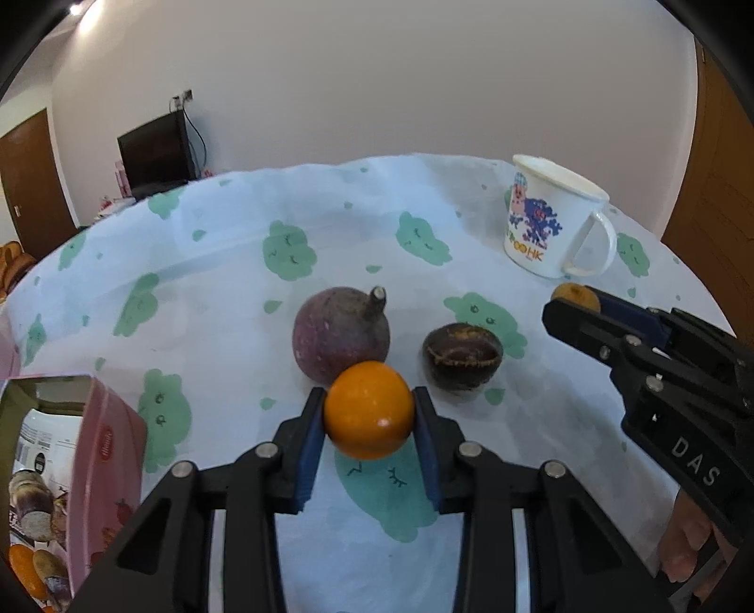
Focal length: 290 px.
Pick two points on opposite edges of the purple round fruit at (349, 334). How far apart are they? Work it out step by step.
Real span ≈ 4.8 cm
Opposite edges: (291, 342), (390, 329)
Apparent span = √((390 − 291)² + (342 − 329)²) = 100 px
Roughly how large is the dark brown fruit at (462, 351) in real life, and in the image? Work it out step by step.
Real span ≈ 3.7 cm
Opposite edges: (460, 322), (465, 391)
Apparent span = √((465 − 460)² + (391 − 322)²) = 69 px
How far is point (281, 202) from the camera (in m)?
0.24
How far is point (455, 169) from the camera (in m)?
0.28
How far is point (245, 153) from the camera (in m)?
1.17
